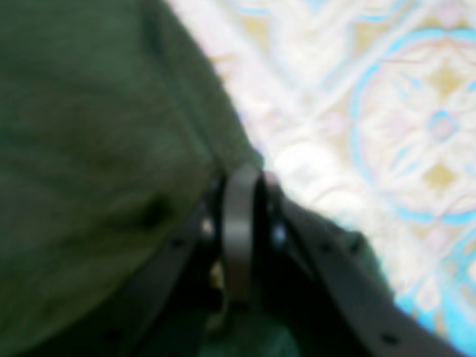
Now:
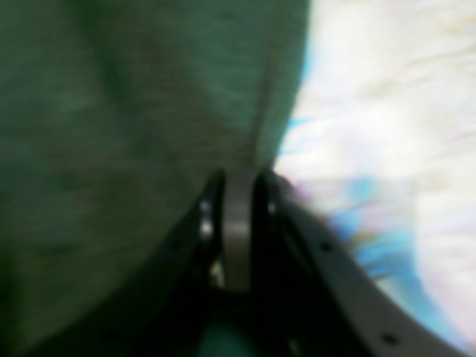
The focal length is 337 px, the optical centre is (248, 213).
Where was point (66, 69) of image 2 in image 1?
out of view
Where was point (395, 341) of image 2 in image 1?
on the gripper
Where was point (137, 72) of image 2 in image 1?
out of view
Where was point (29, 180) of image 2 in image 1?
out of view
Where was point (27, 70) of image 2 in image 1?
out of view
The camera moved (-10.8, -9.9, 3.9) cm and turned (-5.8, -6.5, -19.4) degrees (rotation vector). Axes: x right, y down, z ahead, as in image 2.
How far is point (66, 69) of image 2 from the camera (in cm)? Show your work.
Same point in image 1: out of view, so can't triangulate
Depth ≈ 12.3 cm
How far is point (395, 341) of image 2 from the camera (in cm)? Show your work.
Same point in image 1: it moves with the camera, so can't triangulate
Depth ≈ 5.6 cm
